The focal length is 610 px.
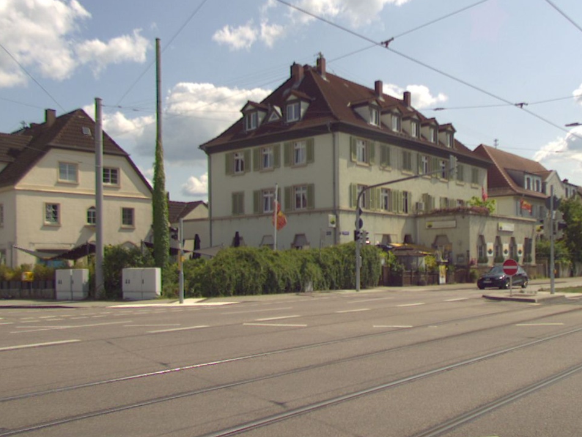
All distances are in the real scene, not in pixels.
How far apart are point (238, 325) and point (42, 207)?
35.9 meters

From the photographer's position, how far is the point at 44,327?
13.9 m

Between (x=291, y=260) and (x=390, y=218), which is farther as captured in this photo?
(x=390, y=218)

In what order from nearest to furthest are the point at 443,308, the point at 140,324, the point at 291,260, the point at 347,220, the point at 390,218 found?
the point at 140,324
the point at 443,308
the point at 291,260
the point at 347,220
the point at 390,218

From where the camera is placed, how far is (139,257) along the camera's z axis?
29.8 m

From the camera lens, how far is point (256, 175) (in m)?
44.3

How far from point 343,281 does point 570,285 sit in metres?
11.6

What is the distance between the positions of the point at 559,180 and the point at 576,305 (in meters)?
59.3

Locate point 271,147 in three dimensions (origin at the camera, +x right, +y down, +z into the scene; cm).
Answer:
(-134, -483, 4371)

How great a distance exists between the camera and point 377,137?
4258 cm

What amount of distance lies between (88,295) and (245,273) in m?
8.09

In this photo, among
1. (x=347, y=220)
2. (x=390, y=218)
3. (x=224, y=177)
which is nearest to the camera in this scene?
(x=347, y=220)

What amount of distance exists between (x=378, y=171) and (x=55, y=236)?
2350cm

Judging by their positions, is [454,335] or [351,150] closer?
[454,335]

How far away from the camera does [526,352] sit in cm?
866

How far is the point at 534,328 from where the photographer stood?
11412 millimetres

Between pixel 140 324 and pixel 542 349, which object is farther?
pixel 140 324

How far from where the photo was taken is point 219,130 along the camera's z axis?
47439 millimetres

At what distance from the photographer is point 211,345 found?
10.2m

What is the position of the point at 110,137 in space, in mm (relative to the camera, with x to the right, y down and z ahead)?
(-13884, -6046, 48829)

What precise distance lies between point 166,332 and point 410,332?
15.3ft

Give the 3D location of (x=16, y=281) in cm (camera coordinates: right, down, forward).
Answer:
(-1501, 337, 3450)

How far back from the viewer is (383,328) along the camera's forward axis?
12.1 metres
